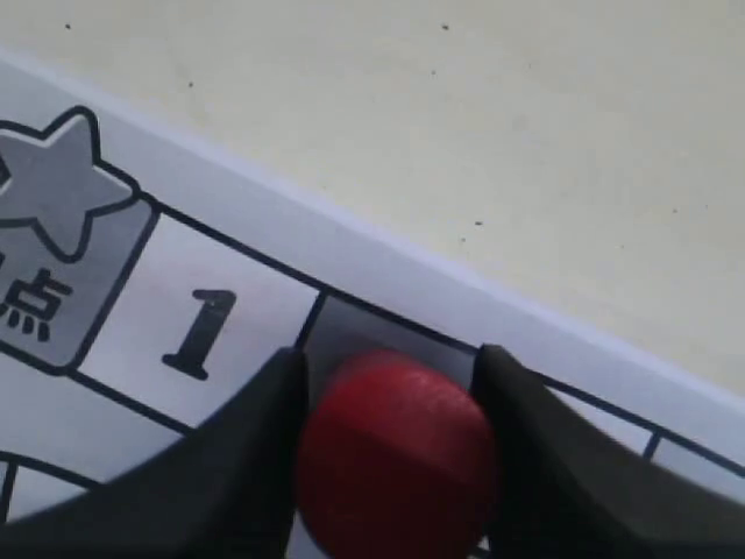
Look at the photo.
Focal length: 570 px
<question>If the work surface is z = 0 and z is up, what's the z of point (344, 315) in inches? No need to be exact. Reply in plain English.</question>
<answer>Point (344, 315) is 0 inches above the work surface.</answer>
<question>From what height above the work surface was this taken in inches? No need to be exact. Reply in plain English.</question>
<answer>The lens's height over the work surface is 6 inches.</answer>
